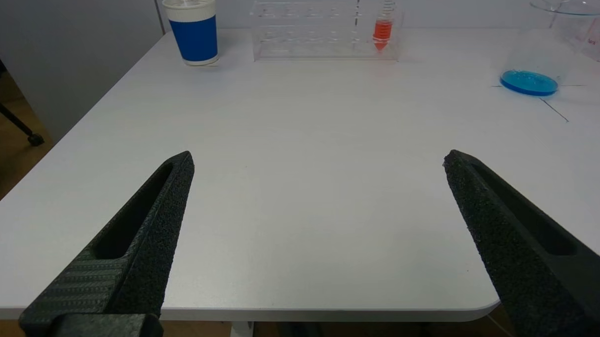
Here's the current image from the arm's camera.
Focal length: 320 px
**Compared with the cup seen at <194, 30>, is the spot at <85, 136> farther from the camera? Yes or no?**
no

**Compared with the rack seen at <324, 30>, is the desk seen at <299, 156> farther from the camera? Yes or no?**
no

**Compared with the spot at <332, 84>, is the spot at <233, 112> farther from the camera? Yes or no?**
no

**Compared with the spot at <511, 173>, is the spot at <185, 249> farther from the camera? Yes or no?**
no

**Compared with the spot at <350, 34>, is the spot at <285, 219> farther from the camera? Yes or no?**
no

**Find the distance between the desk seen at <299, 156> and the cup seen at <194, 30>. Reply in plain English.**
Estimated: 292 millimeters.

